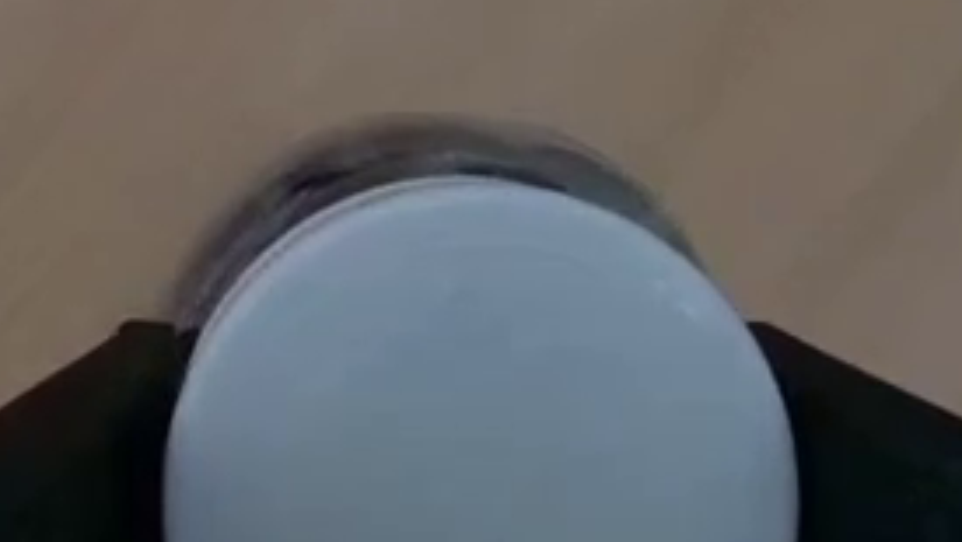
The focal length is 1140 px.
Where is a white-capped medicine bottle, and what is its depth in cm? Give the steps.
Location: (481, 494)
Edges: (166, 465), (795, 465)
Size in the image = 795 - 166 = 629 px
Real size ≈ 4.7 cm
Distance = focal length · real size / size in the image = 1140 · 4.7 / 629 = 8.5 cm
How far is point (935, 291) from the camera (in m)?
0.192
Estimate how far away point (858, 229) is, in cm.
19.0
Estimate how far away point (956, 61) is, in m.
0.189
